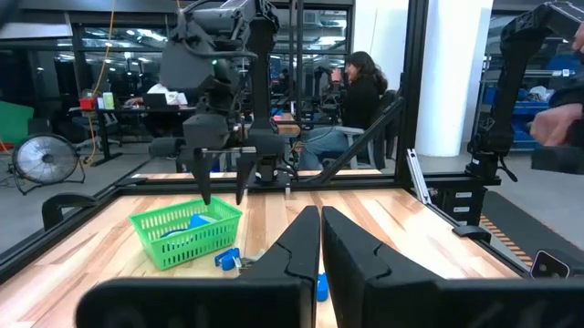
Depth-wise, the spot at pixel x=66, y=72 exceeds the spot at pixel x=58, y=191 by 1.5 meters.
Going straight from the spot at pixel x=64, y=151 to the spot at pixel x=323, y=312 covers 3.9 meters.
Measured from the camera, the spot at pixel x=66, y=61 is 4.6 meters away.
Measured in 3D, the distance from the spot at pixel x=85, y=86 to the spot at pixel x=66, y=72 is 0.4 meters.
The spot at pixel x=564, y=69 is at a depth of 4.4 meters.
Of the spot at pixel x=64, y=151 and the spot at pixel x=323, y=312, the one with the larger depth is the spot at pixel x=64, y=151.
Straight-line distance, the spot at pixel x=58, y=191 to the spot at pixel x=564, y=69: 6.9 meters.
